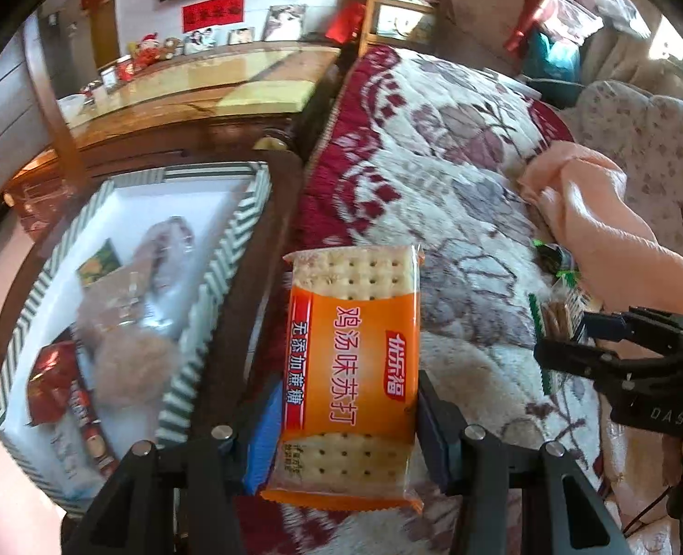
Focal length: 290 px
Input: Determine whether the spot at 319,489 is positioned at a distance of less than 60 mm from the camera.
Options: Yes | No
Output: No
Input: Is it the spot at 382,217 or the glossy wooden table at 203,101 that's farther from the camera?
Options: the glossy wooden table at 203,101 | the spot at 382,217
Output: the glossy wooden table at 203,101
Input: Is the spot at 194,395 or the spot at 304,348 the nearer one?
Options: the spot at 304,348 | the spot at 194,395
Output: the spot at 304,348
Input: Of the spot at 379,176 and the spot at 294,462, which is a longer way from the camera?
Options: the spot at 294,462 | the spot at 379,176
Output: the spot at 379,176
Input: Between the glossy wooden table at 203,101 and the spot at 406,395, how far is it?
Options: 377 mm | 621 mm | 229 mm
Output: 621 mm
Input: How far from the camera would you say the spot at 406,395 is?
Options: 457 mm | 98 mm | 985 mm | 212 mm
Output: 98 mm
